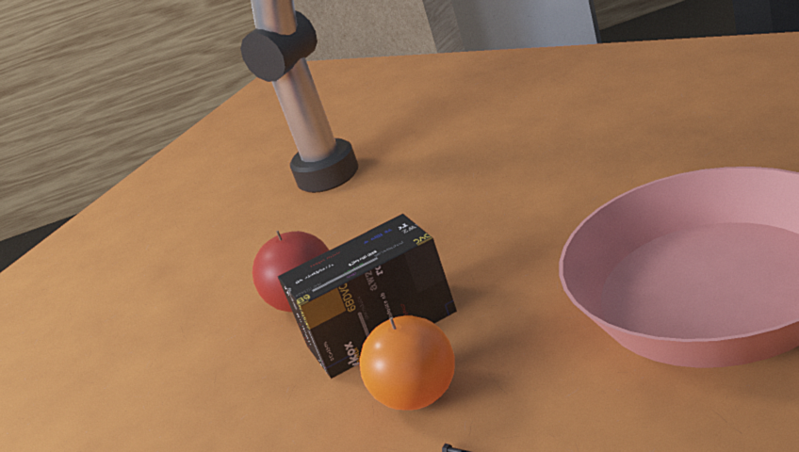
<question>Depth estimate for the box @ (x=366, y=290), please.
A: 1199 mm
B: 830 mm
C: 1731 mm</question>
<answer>B: 830 mm</answer>
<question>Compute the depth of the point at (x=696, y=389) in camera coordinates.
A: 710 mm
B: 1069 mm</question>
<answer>A: 710 mm</answer>
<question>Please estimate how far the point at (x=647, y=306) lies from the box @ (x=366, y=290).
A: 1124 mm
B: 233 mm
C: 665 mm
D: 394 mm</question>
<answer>B: 233 mm</answer>
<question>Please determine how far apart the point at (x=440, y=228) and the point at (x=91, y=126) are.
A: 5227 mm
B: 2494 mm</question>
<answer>B: 2494 mm</answer>
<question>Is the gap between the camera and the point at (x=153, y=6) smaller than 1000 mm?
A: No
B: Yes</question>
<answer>A: No</answer>
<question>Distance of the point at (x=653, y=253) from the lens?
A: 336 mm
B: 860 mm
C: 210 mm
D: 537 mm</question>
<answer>B: 860 mm</answer>
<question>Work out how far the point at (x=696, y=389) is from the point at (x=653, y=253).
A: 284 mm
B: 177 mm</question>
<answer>B: 177 mm</answer>
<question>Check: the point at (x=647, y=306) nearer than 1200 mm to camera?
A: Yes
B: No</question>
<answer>A: Yes</answer>
